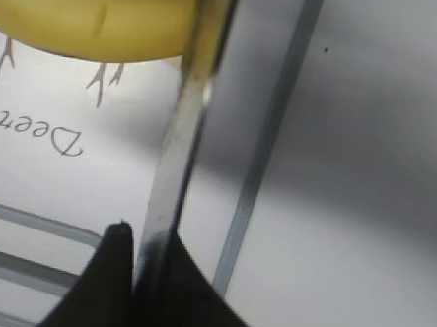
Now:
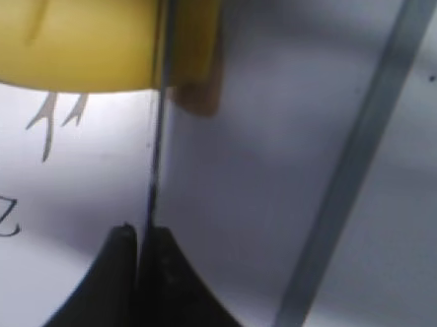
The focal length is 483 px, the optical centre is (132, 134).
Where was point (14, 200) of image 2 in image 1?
[79, 132]
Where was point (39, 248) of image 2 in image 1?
[92, 164]
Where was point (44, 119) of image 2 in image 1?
[98, 81]
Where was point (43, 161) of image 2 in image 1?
[97, 107]
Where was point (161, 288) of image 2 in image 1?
on the gripper
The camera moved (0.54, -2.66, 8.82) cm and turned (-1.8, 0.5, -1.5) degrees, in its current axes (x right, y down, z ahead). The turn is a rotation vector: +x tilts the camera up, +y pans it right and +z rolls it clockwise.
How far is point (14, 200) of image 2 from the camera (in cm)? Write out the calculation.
Match in image 1: (79, 132)
Lens distortion: small
With the camera's turn undone = (79, 132) rotated by (1.8, -0.5, 1.5) degrees = (75, 115)
Disparity in y = 115 - 200 = -85 px
Pixels from centre = 115 - 134 = -19 px
Depth = (focal length × move down - pixels from centre × move ahead) / disparity = (483 × (-2.66) - (-19) × 8.82) / (-85) = (-1284.78 - (-167.58)) / (-85) = -1117.2 / (-85) = 13.1 cm
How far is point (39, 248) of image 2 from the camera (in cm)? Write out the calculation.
Match in image 1: (92, 164)
Lens distortion: small
With the camera's turn undone = (92, 164) rotated by (1.8, -0.5, 1.5) degrees = (87, 148)
Disparity in y = 148 - 248 = -100 px
Pixels from centre = 148 - 134 = 14 px
Depth = (focal length × move down - pixels from centre × move ahead) / disparity = (483 × (-2.66) - 14 × 8.82) / (-100) = (-1284.78 - 123.48) / (-100) = -1408.26 / (-100) = 14.1 cm
